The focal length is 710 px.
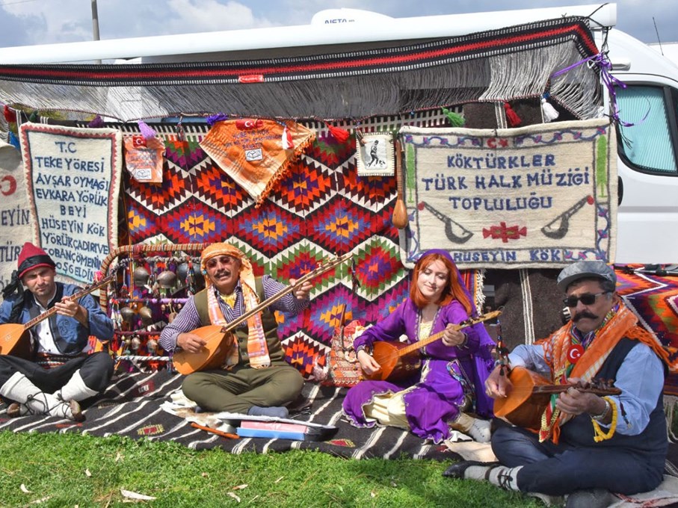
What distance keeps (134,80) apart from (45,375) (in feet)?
6.95

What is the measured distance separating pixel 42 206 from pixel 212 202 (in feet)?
4.65

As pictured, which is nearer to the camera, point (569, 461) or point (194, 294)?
point (569, 461)

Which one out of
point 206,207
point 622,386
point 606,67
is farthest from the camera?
point 206,207

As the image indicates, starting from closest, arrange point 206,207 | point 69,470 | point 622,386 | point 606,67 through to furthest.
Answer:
point 622,386 → point 69,470 → point 606,67 → point 206,207

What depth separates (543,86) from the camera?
171 inches

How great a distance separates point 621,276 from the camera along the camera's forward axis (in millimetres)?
4219

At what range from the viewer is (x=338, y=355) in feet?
15.3

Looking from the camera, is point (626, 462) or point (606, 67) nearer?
point (626, 462)

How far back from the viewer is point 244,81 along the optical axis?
479cm

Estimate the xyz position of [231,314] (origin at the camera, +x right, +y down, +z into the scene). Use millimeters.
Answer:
(-680, 385, 4470)

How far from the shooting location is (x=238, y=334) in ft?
14.7

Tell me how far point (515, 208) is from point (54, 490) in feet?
10.1

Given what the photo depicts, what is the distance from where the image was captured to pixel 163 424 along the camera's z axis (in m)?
4.14

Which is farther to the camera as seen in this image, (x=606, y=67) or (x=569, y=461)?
(x=606, y=67)

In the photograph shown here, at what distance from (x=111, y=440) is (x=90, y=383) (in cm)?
66

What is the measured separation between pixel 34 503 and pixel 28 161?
10.00 ft

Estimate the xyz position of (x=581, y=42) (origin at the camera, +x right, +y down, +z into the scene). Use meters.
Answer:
(1.42, -1.24, 4.20)

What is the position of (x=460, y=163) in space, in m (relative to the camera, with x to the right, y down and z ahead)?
(0.78, -0.58, 4.57)

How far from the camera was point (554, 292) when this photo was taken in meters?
4.51

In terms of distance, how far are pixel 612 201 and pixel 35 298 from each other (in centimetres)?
369

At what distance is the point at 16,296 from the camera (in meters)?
4.55

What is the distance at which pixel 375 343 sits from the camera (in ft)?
13.6
